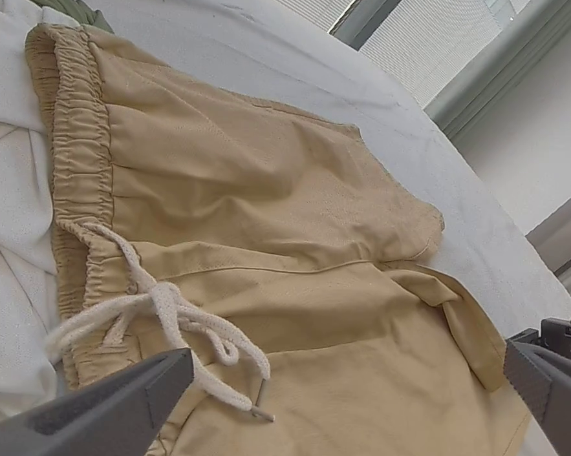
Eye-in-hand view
The range from the camera to the point at 560,176 is 147.8 cm.
The range from the camera to the point at 452,435 is 23.4 cm.
The range from the camera to the point at 422,40 is 135.9 cm.
